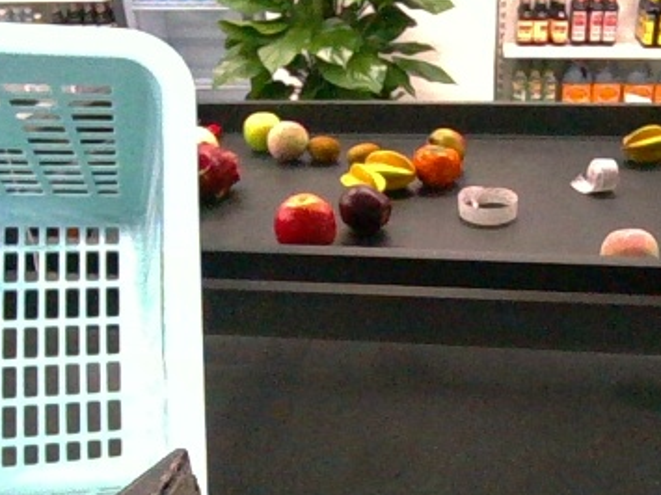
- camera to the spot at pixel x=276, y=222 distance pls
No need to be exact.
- 1.15 metres
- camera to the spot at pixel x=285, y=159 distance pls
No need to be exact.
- 1.51 metres
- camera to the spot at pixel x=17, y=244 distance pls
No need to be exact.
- 0.54 metres
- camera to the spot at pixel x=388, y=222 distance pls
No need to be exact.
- 1.21 metres
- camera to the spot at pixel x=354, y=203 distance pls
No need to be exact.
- 1.16 metres
